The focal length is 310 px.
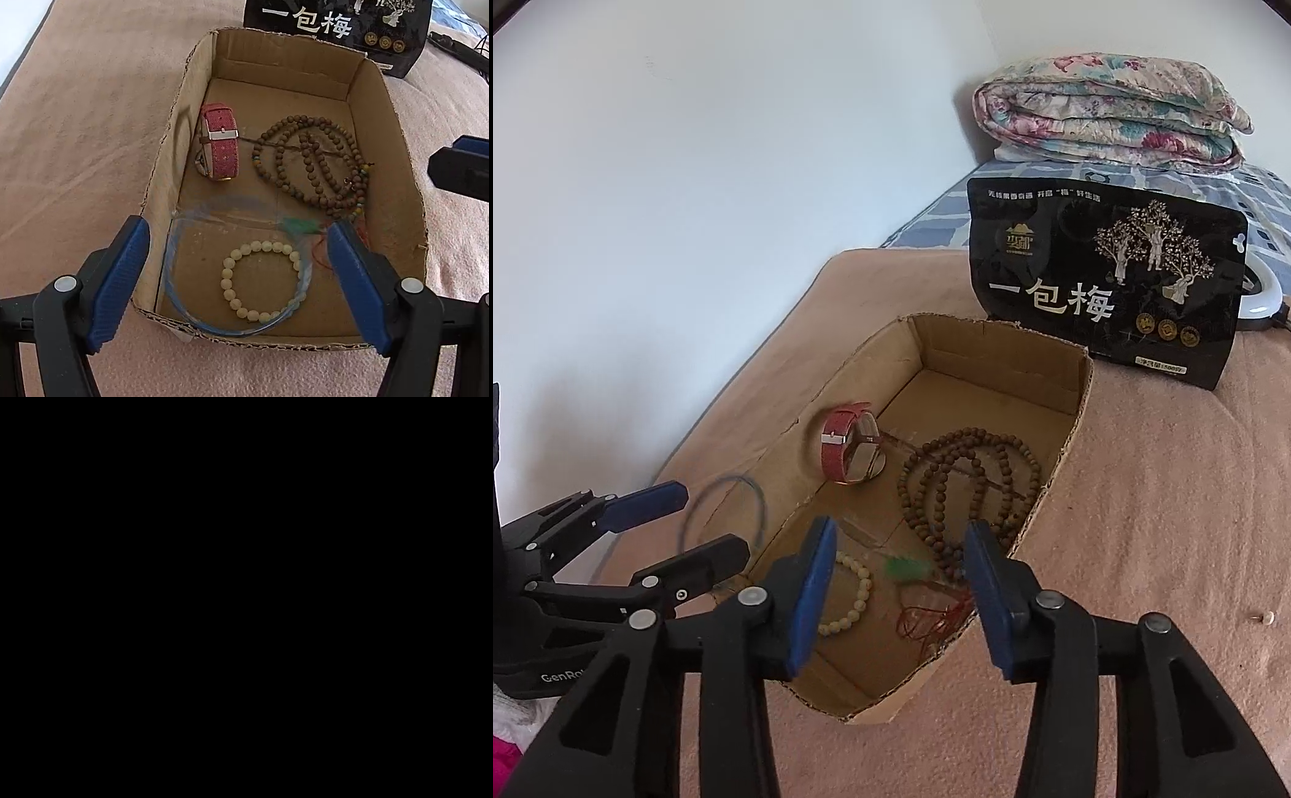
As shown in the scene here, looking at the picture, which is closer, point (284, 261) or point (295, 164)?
point (284, 261)

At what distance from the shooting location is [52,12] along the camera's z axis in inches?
12.80

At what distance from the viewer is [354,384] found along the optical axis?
19.1cm

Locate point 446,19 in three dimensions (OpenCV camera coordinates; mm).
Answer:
(514, -414, 560)

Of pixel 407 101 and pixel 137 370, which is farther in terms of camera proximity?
pixel 407 101

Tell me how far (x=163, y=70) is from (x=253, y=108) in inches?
4.39

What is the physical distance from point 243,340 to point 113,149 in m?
0.195

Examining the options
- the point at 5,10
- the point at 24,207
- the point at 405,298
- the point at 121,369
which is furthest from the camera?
the point at 5,10

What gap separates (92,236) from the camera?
0.216 meters

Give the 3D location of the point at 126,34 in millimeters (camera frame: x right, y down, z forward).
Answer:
(-152, -203, 336)

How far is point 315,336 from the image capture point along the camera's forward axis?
201 mm

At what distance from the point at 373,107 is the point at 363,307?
0.232 m

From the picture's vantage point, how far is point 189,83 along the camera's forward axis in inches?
9.23

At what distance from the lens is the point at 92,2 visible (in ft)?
1.140

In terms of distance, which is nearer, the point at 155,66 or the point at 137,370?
the point at 137,370

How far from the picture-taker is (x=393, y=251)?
207mm

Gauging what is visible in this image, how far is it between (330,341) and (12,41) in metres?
0.455

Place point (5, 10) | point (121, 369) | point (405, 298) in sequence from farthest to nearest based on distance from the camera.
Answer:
point (5, 10) → point (121, 369) → point (405, 298)

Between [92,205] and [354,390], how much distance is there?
244 millimetres

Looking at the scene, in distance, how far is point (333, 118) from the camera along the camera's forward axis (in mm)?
301

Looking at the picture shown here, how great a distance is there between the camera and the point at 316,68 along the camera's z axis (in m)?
0.294

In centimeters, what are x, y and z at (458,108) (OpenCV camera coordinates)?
(31.0, -11.4, 36.0)

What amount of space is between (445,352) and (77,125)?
391 mm
